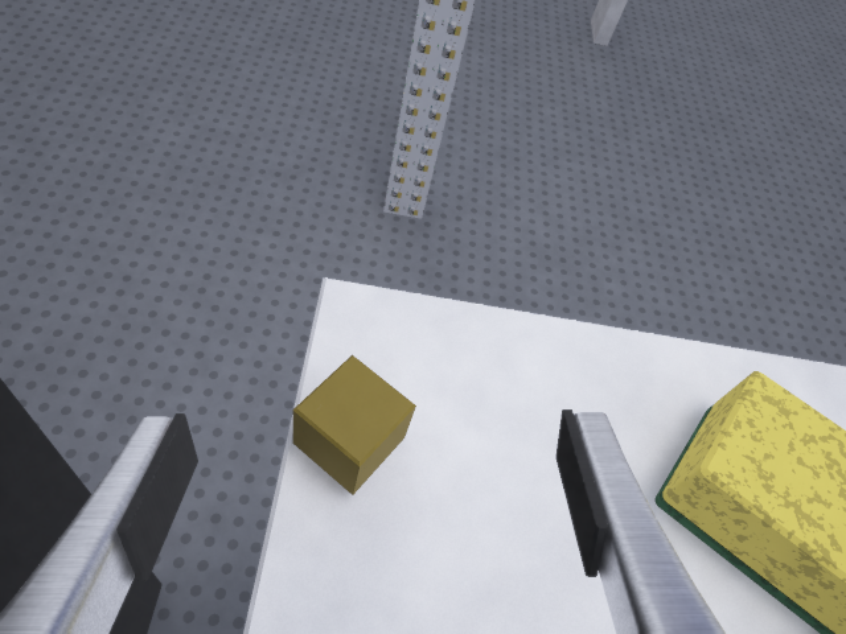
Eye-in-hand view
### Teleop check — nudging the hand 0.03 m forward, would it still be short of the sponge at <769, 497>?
Yes

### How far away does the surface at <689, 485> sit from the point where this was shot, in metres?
0.252 m from the camera.

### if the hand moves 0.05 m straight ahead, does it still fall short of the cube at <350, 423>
Yes

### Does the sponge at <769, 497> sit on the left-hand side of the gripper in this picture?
No

